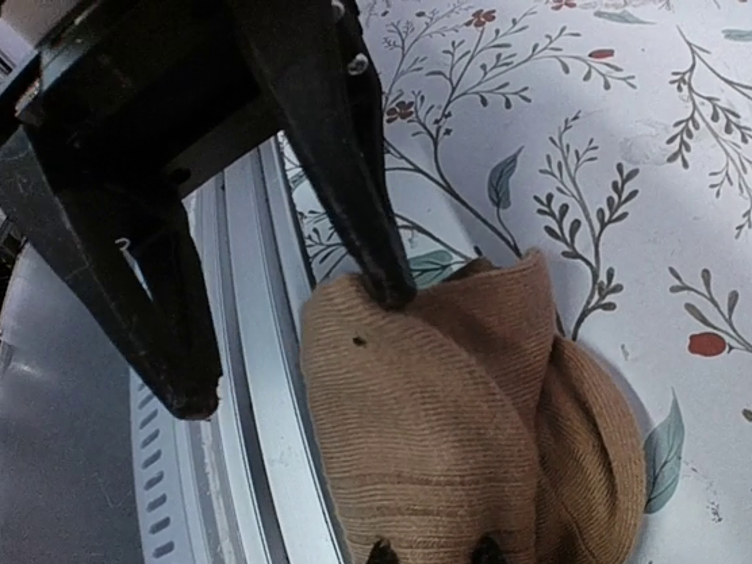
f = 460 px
Suppose the metal rail at (246, 448) were carried across to the other side of the gripper. Would the gripper then be to the left of it, as the camera sees it?

yes

Nudge the metal rail at (246, 448) a little rightward in the picture: are the tan roll at (456, 421) and the metal rail at (246, 448) then further apart or closer together?

closer together

